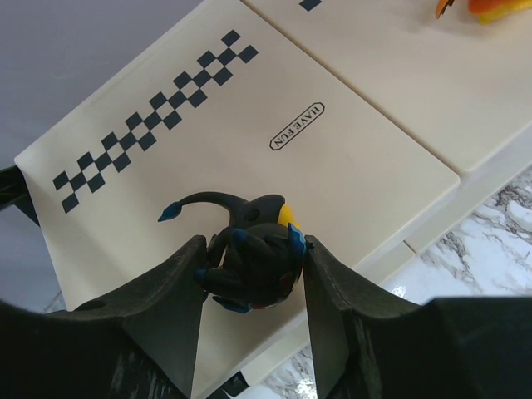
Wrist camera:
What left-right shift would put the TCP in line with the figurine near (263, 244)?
Roughly 4 millimeters to the right.

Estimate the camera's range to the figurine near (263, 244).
128 millimeters or so.

